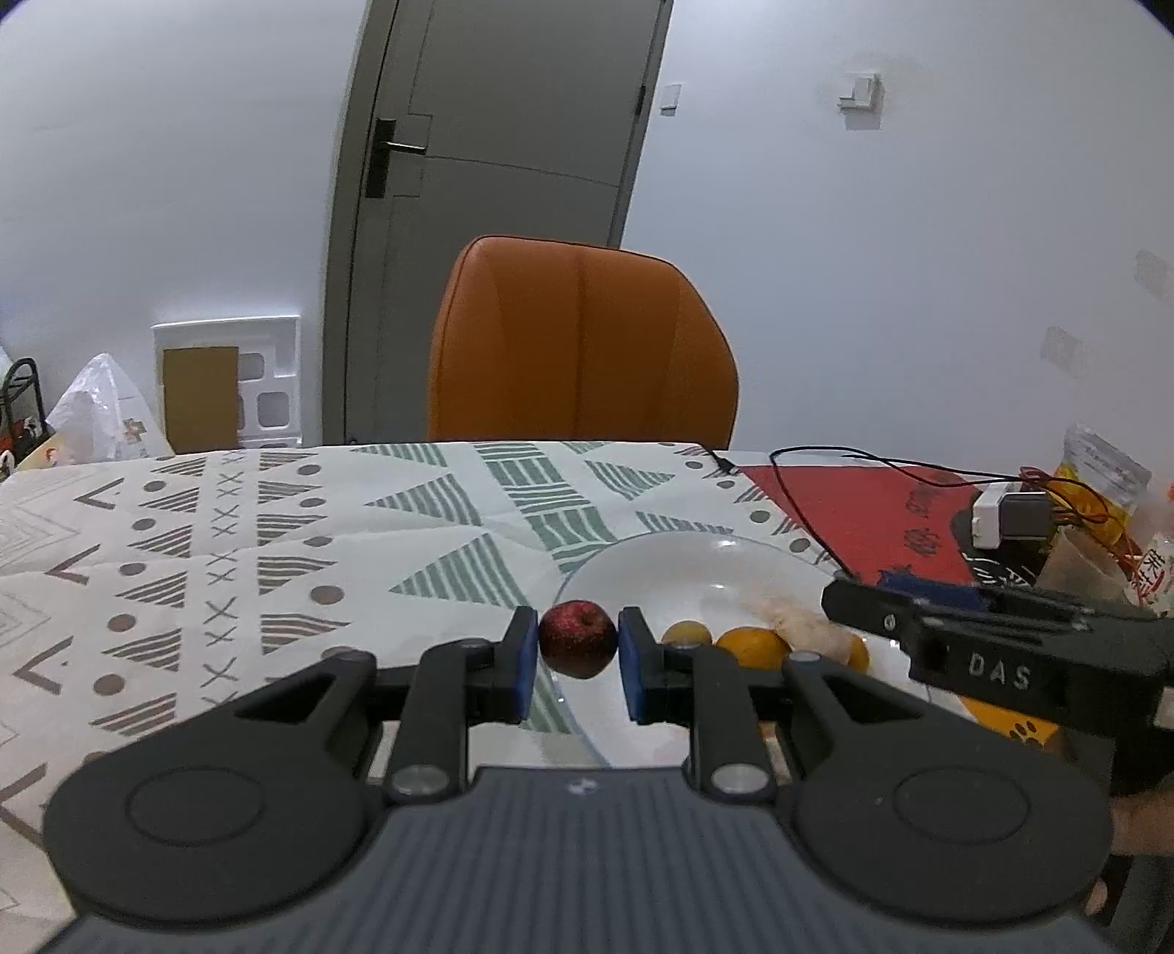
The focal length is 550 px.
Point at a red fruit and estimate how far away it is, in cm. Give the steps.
Location: (577, 634)
Endpoints: (578, 600), (578, 677)
Size in the image = 677 - 600 = 77 px
Real size ≈ 2.0 cm
Distance = focal length × real size / size in the image = 550 × 2.0 / 77 = 14.3 cm
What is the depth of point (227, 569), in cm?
26.5
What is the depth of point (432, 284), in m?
1.474
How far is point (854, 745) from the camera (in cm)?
6.1
